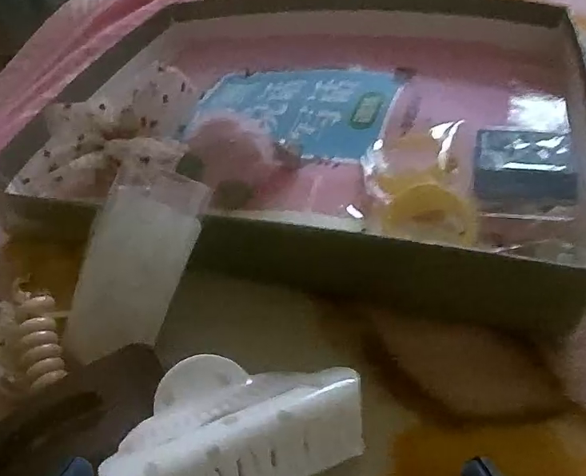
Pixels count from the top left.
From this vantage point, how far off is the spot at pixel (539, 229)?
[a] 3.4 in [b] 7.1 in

[b]

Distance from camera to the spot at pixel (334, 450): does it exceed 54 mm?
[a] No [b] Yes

[b]

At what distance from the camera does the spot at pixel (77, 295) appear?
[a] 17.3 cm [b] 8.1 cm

[a]

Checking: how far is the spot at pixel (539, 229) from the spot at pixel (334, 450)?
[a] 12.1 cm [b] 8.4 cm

[a]

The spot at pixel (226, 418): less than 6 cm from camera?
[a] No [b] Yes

[a]

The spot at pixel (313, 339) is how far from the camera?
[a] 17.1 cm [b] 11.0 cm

[a]

